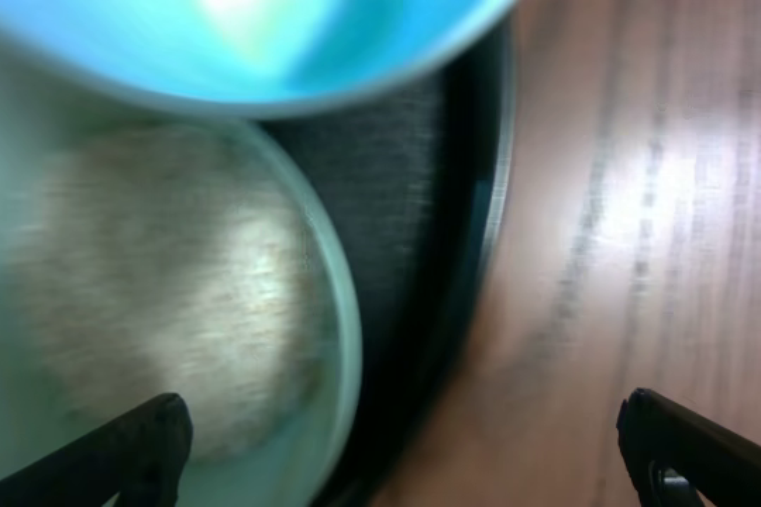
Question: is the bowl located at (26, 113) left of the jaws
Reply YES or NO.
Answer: YES

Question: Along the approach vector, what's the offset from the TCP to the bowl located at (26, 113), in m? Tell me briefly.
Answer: 0.049 m more.

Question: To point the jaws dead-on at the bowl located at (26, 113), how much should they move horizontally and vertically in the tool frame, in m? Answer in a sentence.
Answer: You'd move 0.096 m left and 0.054 m up.

